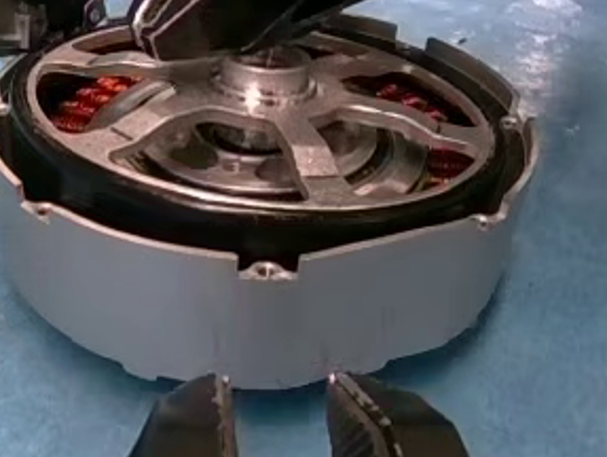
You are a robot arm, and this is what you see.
For this image, is the camera closer to the spoked rotor seen at <261, 123> or not, when compared with the motor housing seen at <250, 269>? Write 1 for yes and 0 for no.
Answer:
0
For this image, is the camera closer to the surface at <24, 128> or not, when compared with the surface at <597, 155>? Write 1 for yes and 0 for no.
Answer:
1
depth of the surface at <104, 104>
Answer:
Roughly 140 mm
camera to the surface at <434, 151> distance pls
Answer:
Roughly 143 mm
Say the depth of the surface at <557, 434>.
Answer:
Roughly 133 mm
